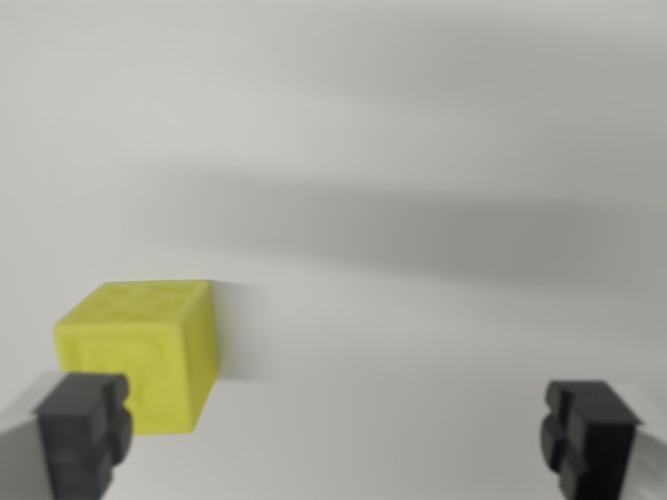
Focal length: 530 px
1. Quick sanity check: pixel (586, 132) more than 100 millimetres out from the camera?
Yes
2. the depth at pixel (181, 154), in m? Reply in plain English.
Pixel (181, 154) appears at a camera distance of 0.249 metres.
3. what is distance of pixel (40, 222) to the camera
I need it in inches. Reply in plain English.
The estimated depth of pixel (40, 222) from the camera is 10.2 inches.
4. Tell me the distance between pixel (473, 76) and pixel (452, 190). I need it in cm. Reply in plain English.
From pixel (473, 76) to pixel (452, 190) it is 5.1 centimetres.
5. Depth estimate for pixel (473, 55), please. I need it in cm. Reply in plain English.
Seen from the camera, pixel (473, 55) lies at a depth of 23.5 centimetres.
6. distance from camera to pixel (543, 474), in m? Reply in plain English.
Measured from the camera, pixel (543, 474) is 0.290 metres away.
